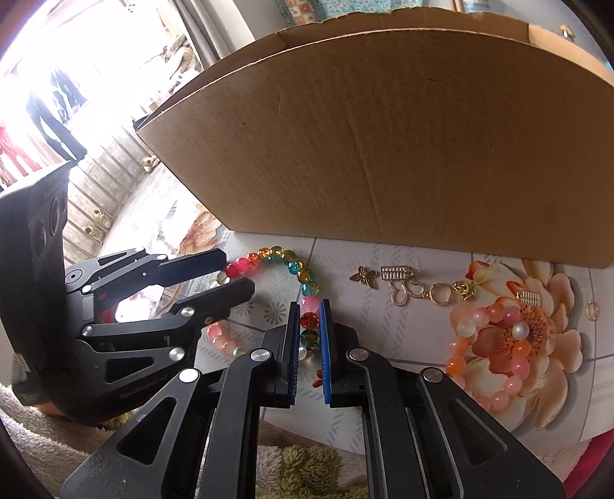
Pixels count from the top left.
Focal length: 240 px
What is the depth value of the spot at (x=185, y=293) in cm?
20.1
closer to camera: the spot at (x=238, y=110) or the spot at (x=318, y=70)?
spot at (x=318, y=70)
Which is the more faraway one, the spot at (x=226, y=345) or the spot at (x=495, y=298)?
spot at (x=226, y=345)
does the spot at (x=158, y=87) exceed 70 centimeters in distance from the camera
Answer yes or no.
yes
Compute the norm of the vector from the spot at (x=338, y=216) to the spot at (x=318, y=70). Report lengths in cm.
9.4
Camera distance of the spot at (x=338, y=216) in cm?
14.6
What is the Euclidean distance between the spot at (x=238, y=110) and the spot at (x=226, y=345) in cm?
14.7
